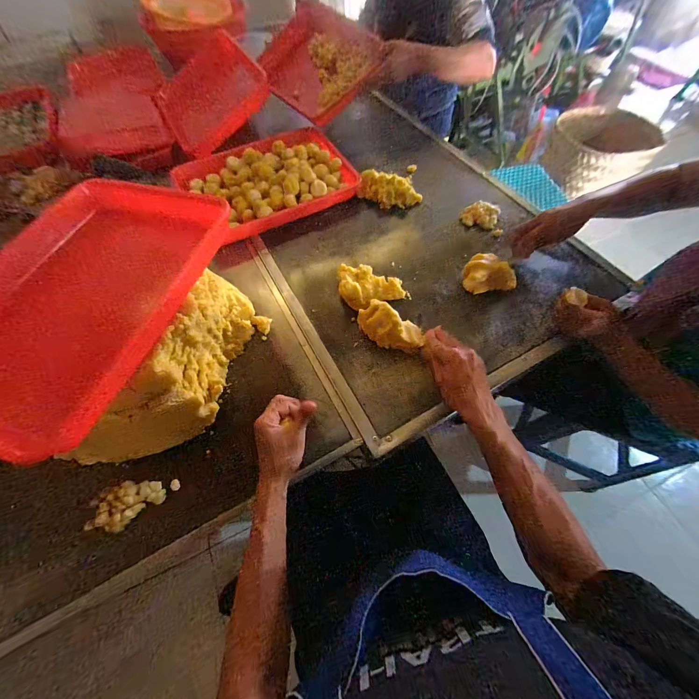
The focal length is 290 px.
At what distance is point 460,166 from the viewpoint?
766 mm

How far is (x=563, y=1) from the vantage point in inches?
48.71

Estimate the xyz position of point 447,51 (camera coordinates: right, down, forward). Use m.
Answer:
(0.278, -0.842, 0.828)

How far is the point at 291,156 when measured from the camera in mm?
729

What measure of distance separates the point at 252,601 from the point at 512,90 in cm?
229.6

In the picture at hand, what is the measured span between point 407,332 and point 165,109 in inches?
40.59

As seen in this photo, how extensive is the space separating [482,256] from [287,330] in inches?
15.88

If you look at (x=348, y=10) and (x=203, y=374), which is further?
(x=348, y=10)

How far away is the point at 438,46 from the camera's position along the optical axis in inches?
32.83

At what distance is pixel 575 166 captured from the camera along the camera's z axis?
137.8 centimetres

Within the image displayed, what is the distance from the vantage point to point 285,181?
67.1 centimetres

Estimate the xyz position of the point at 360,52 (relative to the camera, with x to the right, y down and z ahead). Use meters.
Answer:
(0.029, -0.789, 0.778)

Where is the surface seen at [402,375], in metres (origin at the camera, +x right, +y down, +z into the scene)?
(0.091, 0.044, 0.501)

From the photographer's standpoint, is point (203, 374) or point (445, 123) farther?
point (445, 123)

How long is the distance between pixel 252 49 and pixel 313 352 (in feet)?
4.275

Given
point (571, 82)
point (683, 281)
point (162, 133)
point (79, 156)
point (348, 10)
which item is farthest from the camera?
point (571, 82)

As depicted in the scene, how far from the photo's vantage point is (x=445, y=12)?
794 mm

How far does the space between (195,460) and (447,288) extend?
21.17 inches

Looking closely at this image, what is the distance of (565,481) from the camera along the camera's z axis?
1.008m

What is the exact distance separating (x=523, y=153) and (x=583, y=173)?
1.277ft

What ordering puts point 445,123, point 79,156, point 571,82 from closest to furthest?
point 79,156
point 445,123
point 571,82

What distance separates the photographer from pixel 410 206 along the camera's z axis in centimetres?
70.1

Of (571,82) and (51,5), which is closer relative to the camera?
(51,5)
